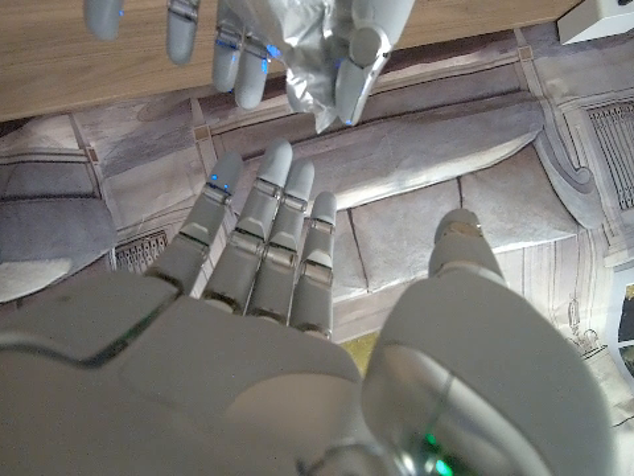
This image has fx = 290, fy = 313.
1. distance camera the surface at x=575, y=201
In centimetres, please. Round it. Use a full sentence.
As far as I can tell, the surface at x=575, y=201 is 54 cm from the camera.
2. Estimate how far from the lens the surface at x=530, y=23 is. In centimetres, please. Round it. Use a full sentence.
As far as I can tell, the surface at x=530, y=23 is 57 cm from the camera.
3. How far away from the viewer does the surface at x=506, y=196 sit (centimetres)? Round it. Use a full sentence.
The surface at x=506, y=196 is at a depth of 52 cm.
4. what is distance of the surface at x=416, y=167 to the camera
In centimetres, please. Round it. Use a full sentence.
Looking through the camera, the surface at x=416, y=167 is about 50 cm away.
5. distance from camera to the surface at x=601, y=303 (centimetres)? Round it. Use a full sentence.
Looking through the camera, the surface at x=601, y=303 is about 56 cm away.
